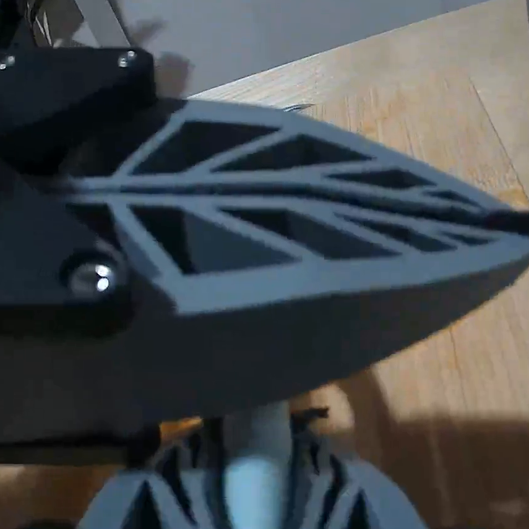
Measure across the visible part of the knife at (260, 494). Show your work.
Actual size ≈ 1.0 cm
Endpoints: (222, 494), (290, 494)
Size in the image = 290 - 222 = 68 px
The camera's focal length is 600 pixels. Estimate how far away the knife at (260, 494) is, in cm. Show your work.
Distance from the camera = focal length · actual size / size in the image = 600 · 1.0 / 68 = 8.8 cm
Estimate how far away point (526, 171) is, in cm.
25.9
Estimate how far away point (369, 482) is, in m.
0.09
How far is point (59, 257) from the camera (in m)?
0.07
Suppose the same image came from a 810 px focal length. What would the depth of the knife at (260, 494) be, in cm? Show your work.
Distance from the camera = focal length · actual size / size in the image = 810 · 1.0 / 68 = 11.9 cm
